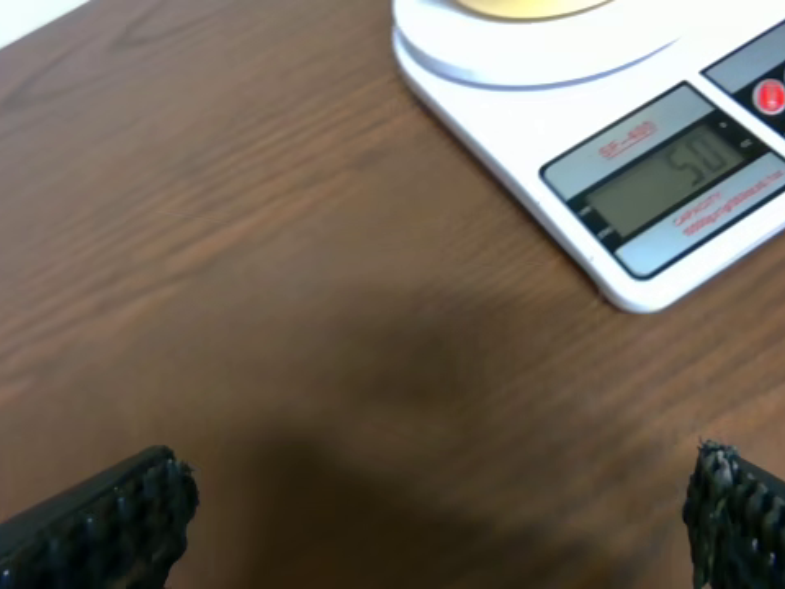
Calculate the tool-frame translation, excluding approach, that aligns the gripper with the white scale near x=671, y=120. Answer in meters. right 0.081 metres, up 0.045 metres
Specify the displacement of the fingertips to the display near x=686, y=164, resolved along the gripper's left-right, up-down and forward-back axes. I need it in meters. right 0.083 metres, up 0.033 metres, forward 0.110 metres
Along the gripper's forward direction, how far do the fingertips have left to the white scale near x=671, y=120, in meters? approximately 0.126 metres
